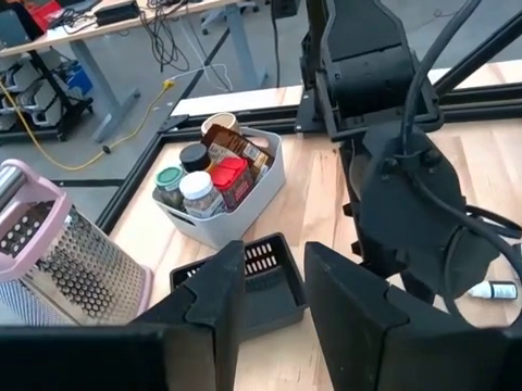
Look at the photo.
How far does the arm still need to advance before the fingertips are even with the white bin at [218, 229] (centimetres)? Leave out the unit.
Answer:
35.7
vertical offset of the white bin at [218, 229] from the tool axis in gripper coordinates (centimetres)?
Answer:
15.6 down
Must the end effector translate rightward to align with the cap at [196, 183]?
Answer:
no
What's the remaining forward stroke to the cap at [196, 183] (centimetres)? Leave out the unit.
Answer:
36.6
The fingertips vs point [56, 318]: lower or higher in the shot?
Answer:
higher
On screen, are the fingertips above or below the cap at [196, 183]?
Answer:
below
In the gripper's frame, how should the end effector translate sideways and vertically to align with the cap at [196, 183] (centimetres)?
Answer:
7.7 left and 9.0 down
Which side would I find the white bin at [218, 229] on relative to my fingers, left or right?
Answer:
left
